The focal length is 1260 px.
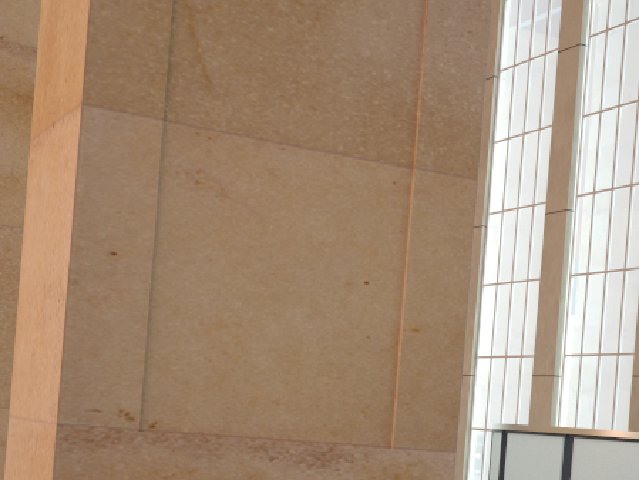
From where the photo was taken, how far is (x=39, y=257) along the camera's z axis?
29.8 feet

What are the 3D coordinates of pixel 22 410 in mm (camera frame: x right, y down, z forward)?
(-2131, 1225, 9079)

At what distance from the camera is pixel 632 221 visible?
2485 cm

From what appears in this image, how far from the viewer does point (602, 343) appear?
25090 millimetres

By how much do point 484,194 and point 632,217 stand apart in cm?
545

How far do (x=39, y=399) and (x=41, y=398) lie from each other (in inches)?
3.2

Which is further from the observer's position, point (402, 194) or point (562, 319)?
point (562, 319)

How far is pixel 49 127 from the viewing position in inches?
363

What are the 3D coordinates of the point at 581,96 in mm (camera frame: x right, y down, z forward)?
(5540, -3007, 27073)

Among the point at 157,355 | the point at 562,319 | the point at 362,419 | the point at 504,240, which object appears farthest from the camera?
the point at 504,240

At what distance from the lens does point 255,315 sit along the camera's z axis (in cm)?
883

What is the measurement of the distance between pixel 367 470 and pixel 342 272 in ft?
4.75

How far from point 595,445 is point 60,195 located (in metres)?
8.43

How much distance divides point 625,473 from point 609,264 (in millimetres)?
11483

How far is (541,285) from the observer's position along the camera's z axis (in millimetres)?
27111

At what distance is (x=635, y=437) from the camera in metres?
14.1

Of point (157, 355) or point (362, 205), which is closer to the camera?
point (157, 355)

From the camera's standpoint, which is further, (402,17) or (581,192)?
(581,192)

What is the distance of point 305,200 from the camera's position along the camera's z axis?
9073 millimetres

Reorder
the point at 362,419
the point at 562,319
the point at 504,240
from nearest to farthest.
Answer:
the point at 362,419, the point at 562,319, the point at 504,240

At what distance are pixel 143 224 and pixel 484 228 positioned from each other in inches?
856

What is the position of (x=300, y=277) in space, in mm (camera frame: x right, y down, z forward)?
(-129, 265, 9003)

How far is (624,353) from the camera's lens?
80.0 feet
